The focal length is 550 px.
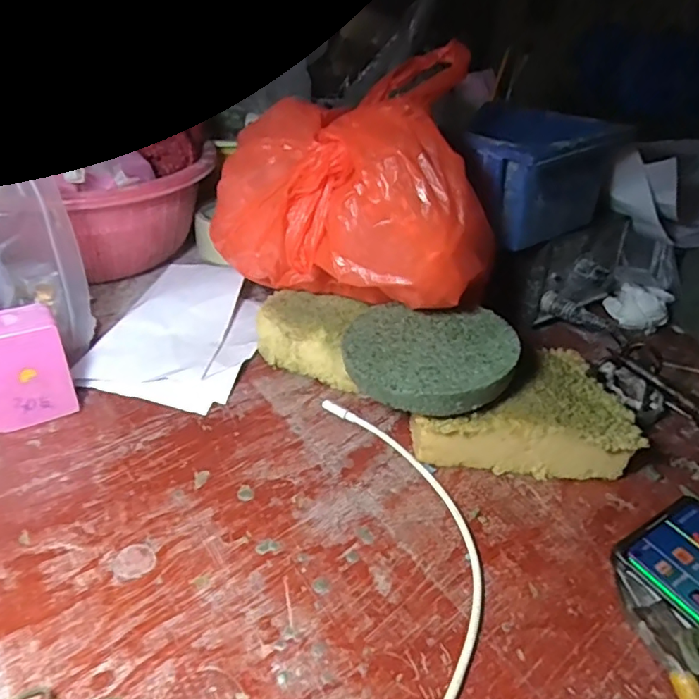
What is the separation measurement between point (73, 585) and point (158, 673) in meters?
0.06

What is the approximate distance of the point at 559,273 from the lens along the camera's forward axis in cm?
47.2

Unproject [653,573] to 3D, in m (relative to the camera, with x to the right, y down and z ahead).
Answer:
(0.154, 0.114, 0.281)

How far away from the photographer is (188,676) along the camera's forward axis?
0.24m

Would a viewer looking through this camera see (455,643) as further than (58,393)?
No

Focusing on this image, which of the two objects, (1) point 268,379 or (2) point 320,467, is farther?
(1) point 268,379

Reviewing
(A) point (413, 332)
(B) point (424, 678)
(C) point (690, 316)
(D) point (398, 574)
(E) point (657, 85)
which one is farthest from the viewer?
(E) point (657, 85)

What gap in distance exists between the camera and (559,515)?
324 millimetres

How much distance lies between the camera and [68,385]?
351 mm

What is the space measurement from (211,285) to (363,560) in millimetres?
269

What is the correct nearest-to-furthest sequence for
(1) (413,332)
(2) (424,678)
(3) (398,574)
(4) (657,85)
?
(2) (424,678), (3) (398,574), (1) (413,332), (4) (657,85)

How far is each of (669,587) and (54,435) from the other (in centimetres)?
35.6

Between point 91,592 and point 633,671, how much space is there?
25.3 cm

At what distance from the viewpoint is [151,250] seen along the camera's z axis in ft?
1.62

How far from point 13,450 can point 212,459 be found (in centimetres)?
11.8

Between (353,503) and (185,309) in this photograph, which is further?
(185,309)

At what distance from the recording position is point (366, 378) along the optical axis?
0.32 m

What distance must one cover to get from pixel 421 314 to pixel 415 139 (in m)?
0.12

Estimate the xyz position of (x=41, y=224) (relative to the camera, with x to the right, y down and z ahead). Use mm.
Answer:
(-200, -81, 361)

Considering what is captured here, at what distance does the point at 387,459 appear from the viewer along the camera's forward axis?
0.35 metres

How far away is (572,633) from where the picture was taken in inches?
10.43

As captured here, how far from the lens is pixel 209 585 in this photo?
0.27 metres

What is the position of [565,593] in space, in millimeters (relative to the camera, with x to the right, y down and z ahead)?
(110, 124, 282)
